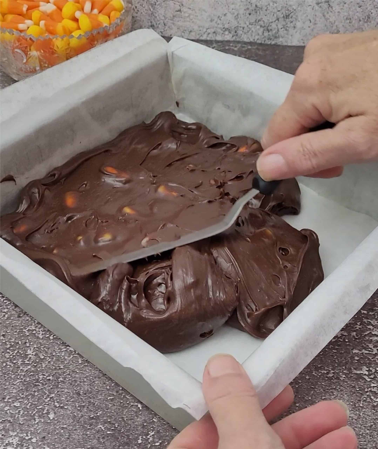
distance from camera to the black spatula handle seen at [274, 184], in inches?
15.9

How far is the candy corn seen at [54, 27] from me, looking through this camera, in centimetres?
48.8

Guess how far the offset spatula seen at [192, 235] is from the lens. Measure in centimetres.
40.8

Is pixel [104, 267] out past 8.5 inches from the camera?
Yes.

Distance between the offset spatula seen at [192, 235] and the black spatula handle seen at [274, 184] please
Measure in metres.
0.054

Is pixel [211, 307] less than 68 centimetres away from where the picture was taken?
Yes.

